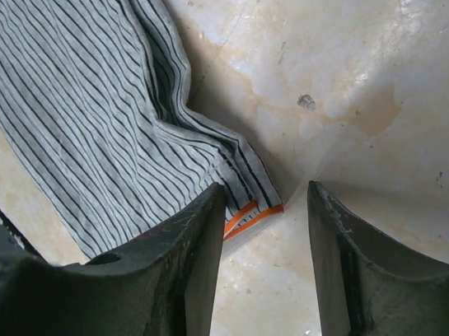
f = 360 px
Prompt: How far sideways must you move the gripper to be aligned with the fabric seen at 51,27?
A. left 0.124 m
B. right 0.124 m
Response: A. left 0.124 m

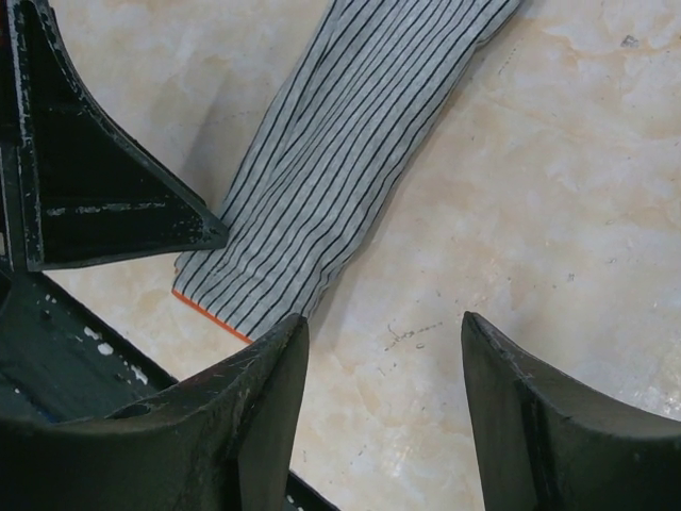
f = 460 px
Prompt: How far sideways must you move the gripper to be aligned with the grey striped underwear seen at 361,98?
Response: Left 0.014 m

